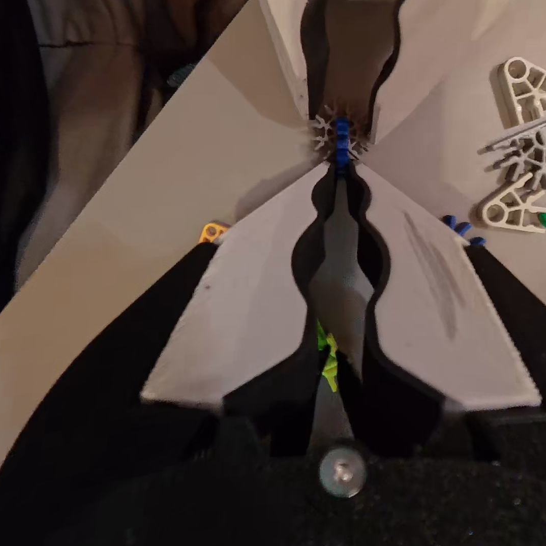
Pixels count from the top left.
What's the range from the camera to the short blue rod at (341, 139) in centimeters? Close to 13.6 centimeters.
How far does the camera sit from the point at (195, 418) in centimeters? Around 6.8 centimeters.
Using depth, how far is the short blue rod at (341, 139) from the point at (195, 418) in centimeters? Best guess: 10.3 centimeters.
How far away from the viewer does the point at (267, 447) sit in centimeters? Maybe 6.3 centimeters.
What's the z-distance of the point at (288, 36) from the camera in centimeters? 10.8 centimeters from the camera.
For the point at (56, 65) and the point at (544, 424), which is farther from the camera? The point at (56, 65) lies farther out.
Let me know the depth of the point at (88, 458). Use centimeters. I'd say 6.6 centimeters.
What's the distance to the point at (520, 244) from the camera position in centimeters? The depth is 13.9 centimeters.
